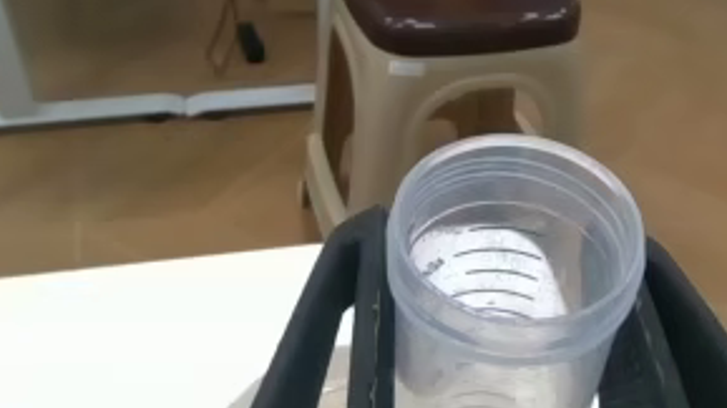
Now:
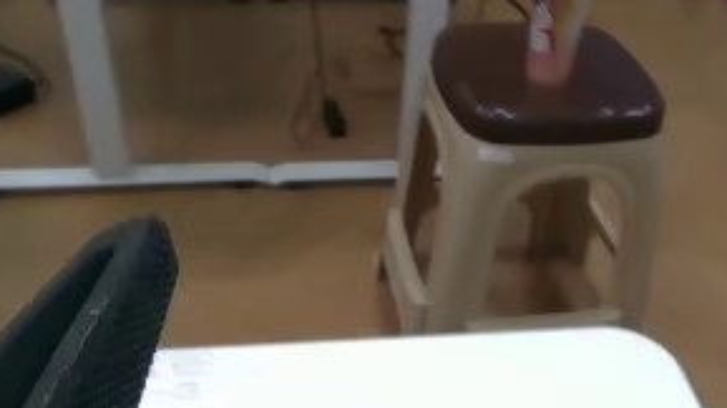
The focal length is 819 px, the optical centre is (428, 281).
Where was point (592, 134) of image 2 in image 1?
[506, 42]
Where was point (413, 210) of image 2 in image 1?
[334, 133]
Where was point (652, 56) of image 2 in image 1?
out of view
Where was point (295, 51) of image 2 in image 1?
out of view
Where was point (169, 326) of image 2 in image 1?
hidden
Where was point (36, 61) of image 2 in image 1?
out of view
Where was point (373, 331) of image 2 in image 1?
hidden
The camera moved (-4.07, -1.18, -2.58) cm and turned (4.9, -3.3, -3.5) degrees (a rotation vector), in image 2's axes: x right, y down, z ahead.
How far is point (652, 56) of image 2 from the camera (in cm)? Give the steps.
Same point in image 1: out of view, so can't triangulate
Depth by eye ≈ 223.6 cm
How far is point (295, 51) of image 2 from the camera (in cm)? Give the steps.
Same point in image 1: out of view, so can't triangulate
Depth by eye ≈ 211.1 cm
